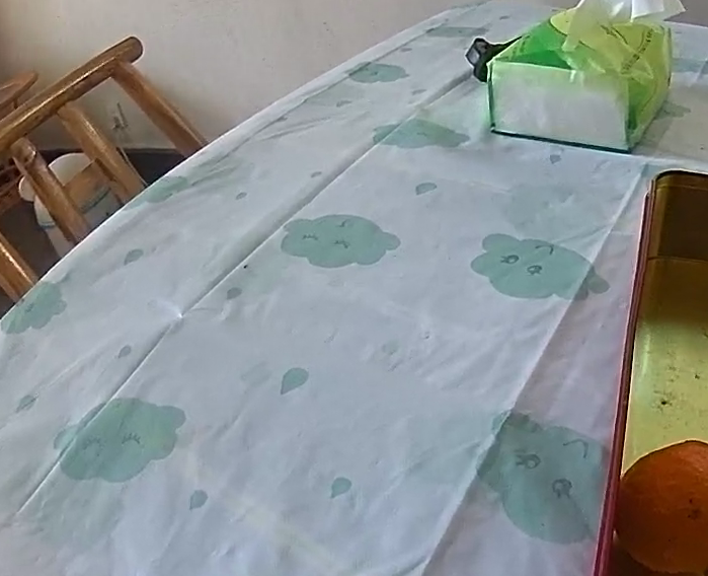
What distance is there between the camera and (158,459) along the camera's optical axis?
236 millimetres

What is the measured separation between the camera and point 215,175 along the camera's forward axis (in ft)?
1.39

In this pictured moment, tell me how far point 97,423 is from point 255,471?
0.09 metres

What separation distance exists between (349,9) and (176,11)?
1.796ft

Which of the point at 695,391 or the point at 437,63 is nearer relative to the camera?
the point at 695,391

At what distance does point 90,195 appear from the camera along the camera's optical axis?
0.74 metres

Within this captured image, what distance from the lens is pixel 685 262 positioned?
25.4cm

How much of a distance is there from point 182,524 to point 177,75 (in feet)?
5.27

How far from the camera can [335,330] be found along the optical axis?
27.1 cm

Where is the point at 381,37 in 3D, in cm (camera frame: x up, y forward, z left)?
(51.0, 120.0, -2.9)

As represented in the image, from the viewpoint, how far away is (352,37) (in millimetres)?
1238

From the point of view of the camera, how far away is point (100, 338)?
309 millimetres

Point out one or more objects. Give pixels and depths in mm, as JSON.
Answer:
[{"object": "tablecloth", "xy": [314, 344], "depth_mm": 266}]

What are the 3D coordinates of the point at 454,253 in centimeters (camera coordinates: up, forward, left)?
(1.7, 29.7, -4.7)

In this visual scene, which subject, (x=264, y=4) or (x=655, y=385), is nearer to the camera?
(x=655, y=385)

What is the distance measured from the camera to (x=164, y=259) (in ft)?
1.16

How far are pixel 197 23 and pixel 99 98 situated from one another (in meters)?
0.59

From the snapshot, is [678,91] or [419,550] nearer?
[419,550]
